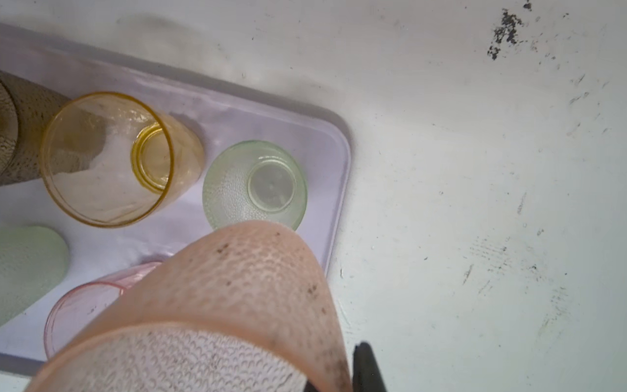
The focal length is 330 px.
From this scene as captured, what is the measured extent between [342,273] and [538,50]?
283 millimetres

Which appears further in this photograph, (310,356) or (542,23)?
(542,23)

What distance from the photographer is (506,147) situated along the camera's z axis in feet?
1.02

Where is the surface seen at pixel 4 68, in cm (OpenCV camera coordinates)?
(-26.5, -10.4, 30.4)

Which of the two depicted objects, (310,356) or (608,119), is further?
(608,119)

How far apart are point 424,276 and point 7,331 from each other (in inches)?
15.46

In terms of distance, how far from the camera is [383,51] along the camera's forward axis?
0.999 ft

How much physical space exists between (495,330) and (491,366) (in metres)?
0.04

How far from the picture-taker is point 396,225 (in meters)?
0.32

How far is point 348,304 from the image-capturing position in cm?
32.9

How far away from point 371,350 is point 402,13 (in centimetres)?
29.9

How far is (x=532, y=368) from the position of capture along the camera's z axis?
0.33m

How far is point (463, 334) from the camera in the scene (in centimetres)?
33.0

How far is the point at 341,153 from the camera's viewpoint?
31.1 centimetres

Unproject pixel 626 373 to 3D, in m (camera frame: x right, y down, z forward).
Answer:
(0.332, 0.174, 0.330)

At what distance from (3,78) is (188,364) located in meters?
0.22

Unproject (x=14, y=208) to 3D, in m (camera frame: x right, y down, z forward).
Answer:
(-0.269, 0.009, 0.328)

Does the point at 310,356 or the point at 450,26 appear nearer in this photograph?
the point at 310,356

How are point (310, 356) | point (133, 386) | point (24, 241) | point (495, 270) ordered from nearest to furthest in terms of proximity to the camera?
point (310, 356), point (133, 386), point (24, 241), point (495, 270)

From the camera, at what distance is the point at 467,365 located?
33.3 cm

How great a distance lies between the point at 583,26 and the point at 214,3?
1.190ft

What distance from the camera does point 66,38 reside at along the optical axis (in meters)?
0.31

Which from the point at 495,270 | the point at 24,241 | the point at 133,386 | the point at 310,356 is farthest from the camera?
the point at 495,270
